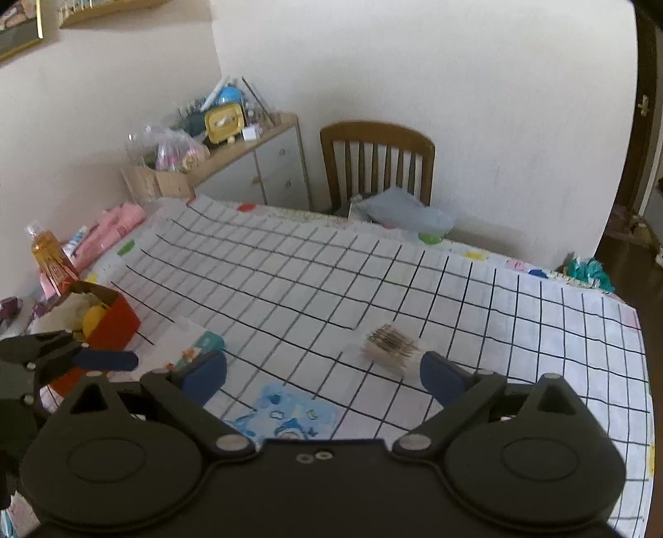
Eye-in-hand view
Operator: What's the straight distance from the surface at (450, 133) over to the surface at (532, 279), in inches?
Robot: ~29.4 inches
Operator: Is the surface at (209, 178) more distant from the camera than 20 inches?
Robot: Yes
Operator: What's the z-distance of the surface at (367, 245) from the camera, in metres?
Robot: ~0.491 metres
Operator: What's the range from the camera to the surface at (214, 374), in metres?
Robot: ~0.113 metres
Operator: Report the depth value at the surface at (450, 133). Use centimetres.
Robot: ~91.8 centimetres
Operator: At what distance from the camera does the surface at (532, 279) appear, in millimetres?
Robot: ~387 millimetres
